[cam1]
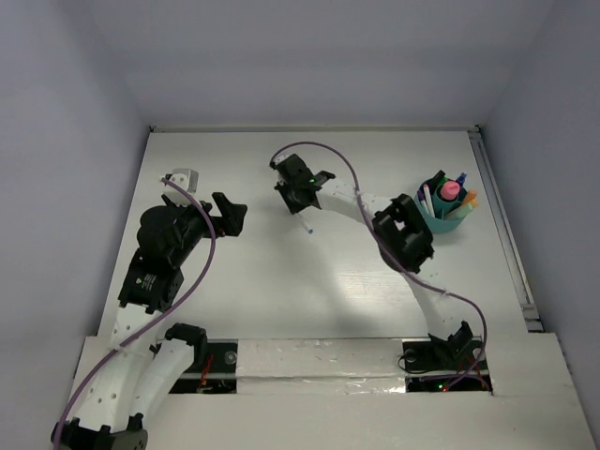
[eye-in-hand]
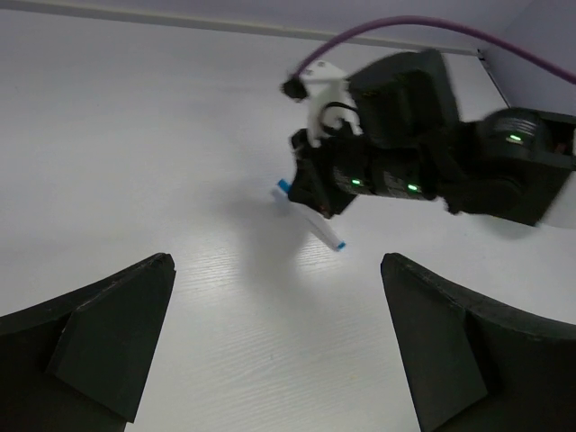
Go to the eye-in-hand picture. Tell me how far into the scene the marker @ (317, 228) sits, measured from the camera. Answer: 46.9 cm
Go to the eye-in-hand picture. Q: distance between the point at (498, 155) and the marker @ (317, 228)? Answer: 25.9 cm
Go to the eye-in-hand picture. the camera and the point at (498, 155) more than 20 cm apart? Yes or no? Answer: Yes
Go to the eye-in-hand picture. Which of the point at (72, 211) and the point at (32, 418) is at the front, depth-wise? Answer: The point at (32, 418)
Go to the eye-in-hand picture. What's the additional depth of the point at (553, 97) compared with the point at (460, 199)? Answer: 49.3 cm
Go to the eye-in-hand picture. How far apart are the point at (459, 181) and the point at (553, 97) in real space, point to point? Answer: 71.0 cm
